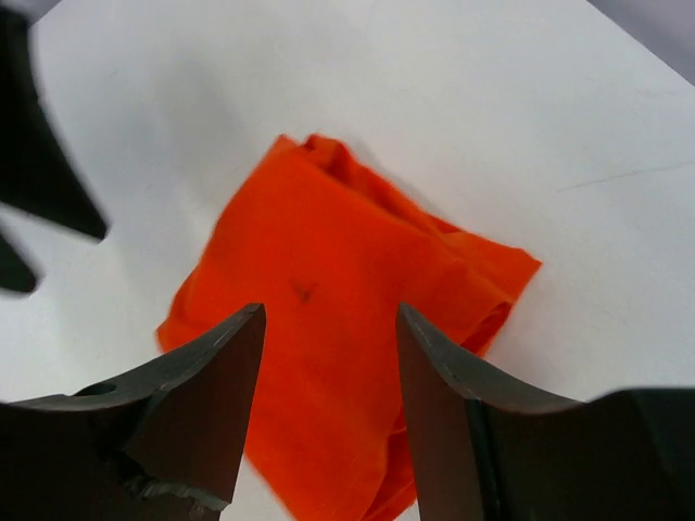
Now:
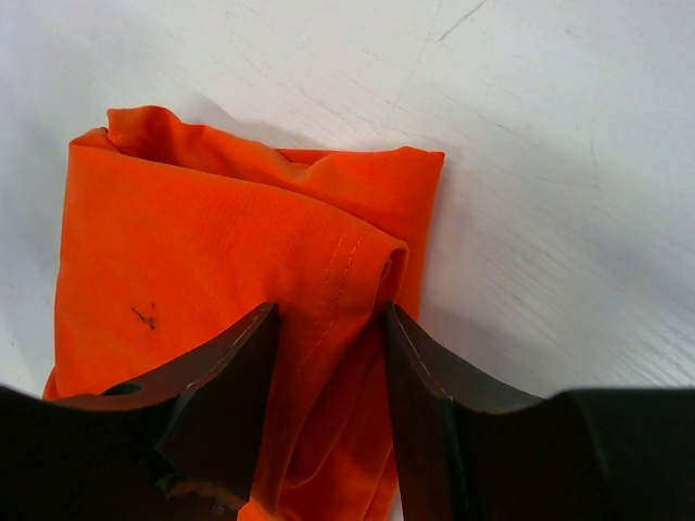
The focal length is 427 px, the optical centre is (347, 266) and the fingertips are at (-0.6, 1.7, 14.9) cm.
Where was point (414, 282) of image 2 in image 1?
[495, 331]
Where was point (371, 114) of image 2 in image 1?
[495, 216]
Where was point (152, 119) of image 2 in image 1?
[339, 151]
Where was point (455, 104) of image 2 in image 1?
[555, 236]
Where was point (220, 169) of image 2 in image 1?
[381, 209]
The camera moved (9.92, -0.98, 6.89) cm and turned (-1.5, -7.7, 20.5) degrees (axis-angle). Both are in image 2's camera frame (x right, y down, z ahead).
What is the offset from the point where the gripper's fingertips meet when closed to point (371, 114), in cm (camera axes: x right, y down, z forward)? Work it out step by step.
Match in image 1: (495, 216)
Lens distortion: small
Without the rotation = (495, 216) rotated by (1.5, 7.7, -20.5) degrees = (531, 140)
Disparity in x = 531 - 371 = 160 px
Pixels from centre = 531 - 347 = 184 px
Depth = (focal length × move right - pixels from centre × move ahead) / disparity = (427 × 9.92 - 184 × 6.89) / 160 = (4235.84 - 1267.76) / 160 = 2968.08 / 160 = 18.6 cm
Right of the camera = (x - centre x) × depth / focal length = (371 - 347) × 18.6 / 427 = 1.0 cm
Down from the camera = (y - centre y) × depth / focal length = (114 - 266) × 18.6 / 427 = -6.6 cm
Offset = (right, down, depth) - fingertips = (1.0, -6.6, 18.6) - (-0.6, 1.7, 14.9) = (1.6, -8.3, 3.7) cm
Would closing now pinch that exact spot? no
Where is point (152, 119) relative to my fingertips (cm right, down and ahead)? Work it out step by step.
Match in image 1: (339, 151)
Lens distortion: small
Without the rotation = (339, 151) rotated by (1.5, 7.7, -20.5) degrees = (353, 139)
Disparity in x = 353 - 152 = 201 px
Pixels from centre = 353 - 347 = 6 px
Depth = (focal length × move right - pixels from centre × move ahead) / disparity = (427 × 9.92 - 6 × 6.89) / 201 = (4235.84 - 41.34) / 201 = 4194.5 / 201 = 20.9 cm
Right of the camera ≈ -9.7 cm
Down from the camera ≈ -7.3 cm
Offset = (right, down, depth) - fingertips = (-9.7, -7.3, 20.9) - (-0.6, 1.7, 14.9) = (-9.1, -9.0, 6.0) cm
Would closing now pinch that exact spot? no
